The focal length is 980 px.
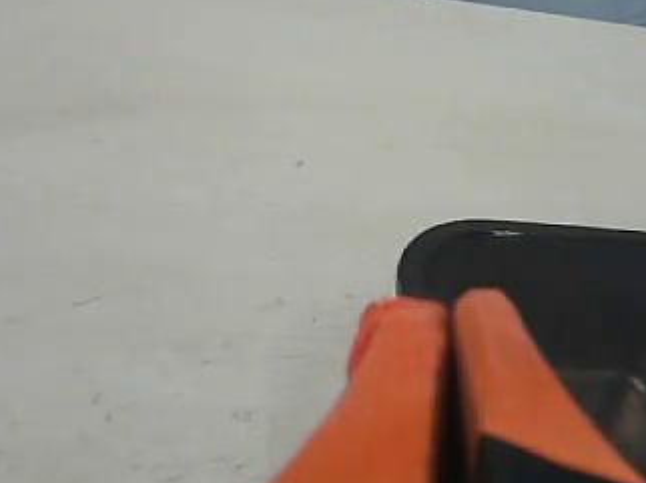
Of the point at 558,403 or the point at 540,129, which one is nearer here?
the point at 558,403

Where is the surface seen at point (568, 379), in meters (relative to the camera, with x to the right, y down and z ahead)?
(0.096, 0.054, 0.390)

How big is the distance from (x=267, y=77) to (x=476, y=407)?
0.473 m

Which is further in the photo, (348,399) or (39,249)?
(39,249)

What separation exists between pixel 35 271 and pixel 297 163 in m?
0.138

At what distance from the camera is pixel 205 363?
0.378m

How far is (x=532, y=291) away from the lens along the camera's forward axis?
0.371 metres

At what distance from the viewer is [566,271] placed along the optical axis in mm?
371

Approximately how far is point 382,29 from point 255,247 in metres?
0.245

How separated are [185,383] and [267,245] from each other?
85 millimetres

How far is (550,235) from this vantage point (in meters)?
0.362

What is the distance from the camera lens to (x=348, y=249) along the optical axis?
442mm

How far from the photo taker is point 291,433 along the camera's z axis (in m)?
0.359

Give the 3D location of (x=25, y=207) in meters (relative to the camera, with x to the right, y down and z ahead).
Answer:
(-0.122, -0.015, 0.430)

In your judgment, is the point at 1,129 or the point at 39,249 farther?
the point at 1,129

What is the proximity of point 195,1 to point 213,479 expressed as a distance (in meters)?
0.353

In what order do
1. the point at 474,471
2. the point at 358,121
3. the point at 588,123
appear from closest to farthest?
the point at 474,471
the point at 358,121
the point at 588,123

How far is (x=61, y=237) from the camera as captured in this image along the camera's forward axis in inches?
16.50

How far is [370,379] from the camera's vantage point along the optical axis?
0.096 m

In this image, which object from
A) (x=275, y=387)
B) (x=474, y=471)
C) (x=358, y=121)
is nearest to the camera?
(x=474, y=471)

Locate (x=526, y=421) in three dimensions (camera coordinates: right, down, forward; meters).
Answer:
(0.018, 0.016, 0.088)

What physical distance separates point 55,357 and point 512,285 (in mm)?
164

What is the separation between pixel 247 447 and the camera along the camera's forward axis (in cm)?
35.2
